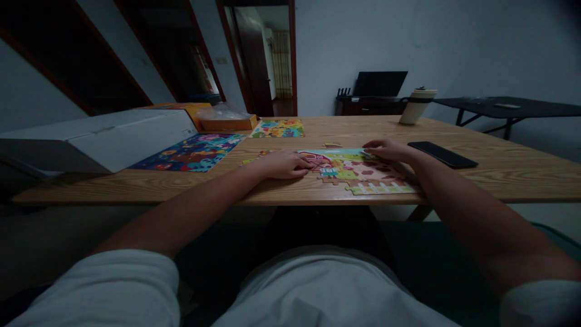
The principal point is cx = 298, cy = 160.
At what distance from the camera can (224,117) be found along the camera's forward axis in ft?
1.891

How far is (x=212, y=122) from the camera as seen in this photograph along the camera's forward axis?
64.8cm

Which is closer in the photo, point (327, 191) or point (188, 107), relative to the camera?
point (327, 191)

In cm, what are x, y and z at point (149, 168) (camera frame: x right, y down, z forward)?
(-40.7, 2.8, 39.4)

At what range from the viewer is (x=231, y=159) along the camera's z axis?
1.400 ft

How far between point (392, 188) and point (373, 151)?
5.51 inches

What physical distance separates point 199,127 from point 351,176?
27.53 inches

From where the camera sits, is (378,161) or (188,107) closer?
(378,161)

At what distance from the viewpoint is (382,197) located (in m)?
0.294

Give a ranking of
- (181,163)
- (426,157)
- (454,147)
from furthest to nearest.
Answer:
(454,147) → (181,163) → (426,157)

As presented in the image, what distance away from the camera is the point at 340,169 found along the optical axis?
0.377m

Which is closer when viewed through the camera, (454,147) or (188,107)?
(454,147)

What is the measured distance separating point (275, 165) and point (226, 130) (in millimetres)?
498

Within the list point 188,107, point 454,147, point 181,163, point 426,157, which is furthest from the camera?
point 188,107

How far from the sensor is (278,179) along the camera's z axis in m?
0.325

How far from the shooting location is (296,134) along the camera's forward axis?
61.0cm

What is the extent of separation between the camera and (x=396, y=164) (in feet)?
1.292

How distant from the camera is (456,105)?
145.1cm

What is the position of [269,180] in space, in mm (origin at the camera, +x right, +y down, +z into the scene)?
(-64, 59, 318)

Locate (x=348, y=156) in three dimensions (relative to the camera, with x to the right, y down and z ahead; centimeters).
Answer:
(15.4, -1.7, 43.6)

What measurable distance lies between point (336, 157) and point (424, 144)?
1.079ft

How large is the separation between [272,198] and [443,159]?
0.473 metres

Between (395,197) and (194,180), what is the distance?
0.457 metres
